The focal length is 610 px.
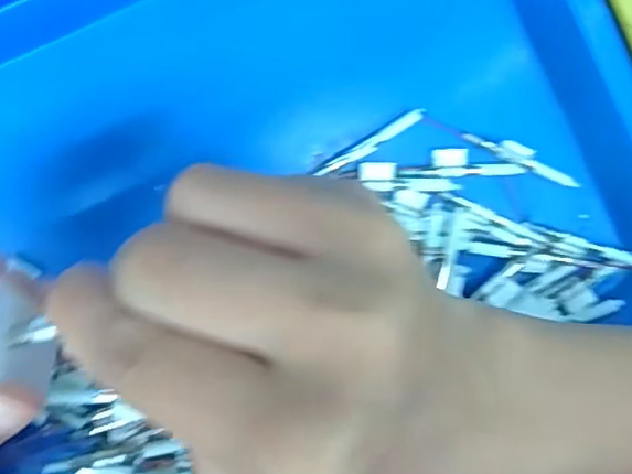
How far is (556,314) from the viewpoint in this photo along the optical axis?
0.299 meters

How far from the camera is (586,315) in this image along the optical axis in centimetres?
29.8

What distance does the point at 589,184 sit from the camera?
0.297 m

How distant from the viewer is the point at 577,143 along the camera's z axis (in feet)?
0.949

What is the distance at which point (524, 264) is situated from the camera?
0.960 feet

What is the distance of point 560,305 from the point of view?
0.300 metres

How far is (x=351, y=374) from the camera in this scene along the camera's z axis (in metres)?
0.113

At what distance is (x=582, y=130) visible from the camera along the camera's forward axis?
0.286 metres

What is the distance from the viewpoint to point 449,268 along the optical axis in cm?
28.1
